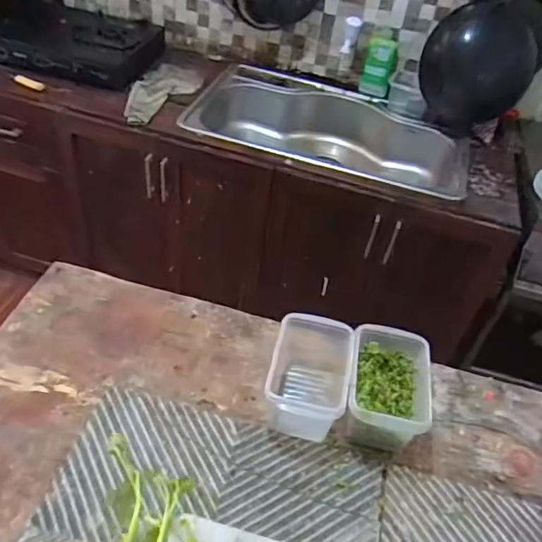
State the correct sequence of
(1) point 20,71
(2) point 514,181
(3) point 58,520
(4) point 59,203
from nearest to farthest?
(3) point 58,520 < (2) point 514,181 < (1) point 20,71 < (4) point 59,203

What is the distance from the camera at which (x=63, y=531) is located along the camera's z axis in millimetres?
592

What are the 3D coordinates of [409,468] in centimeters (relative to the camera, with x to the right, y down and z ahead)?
(18.5, 26.3, 69.6)

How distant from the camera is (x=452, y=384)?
0.798 meters

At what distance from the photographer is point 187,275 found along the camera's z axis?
1696 mm

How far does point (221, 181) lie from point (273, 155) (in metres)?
0.165

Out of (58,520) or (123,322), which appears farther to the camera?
(123,322)

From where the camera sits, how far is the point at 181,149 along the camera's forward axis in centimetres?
148.0

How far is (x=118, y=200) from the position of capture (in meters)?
1.659

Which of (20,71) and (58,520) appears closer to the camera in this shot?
(58,520)

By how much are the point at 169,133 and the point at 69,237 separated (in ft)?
1.922

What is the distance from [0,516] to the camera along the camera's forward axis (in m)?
0.606

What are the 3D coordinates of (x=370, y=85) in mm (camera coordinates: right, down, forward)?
(325, -605, 1700)

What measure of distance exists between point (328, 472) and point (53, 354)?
429mm

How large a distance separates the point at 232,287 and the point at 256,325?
82.7cm

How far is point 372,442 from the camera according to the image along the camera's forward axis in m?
0.717

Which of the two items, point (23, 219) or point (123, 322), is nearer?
point (123, 322)

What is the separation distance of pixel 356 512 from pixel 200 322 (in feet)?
1.217

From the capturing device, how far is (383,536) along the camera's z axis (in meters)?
0.629

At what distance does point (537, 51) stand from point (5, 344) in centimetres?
148.6

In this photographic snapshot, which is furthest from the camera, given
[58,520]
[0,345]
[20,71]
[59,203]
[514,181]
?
[59,203]

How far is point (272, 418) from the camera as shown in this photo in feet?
2.384

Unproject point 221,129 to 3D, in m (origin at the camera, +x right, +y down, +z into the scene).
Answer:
(-0.167, -0.481, 1.777)
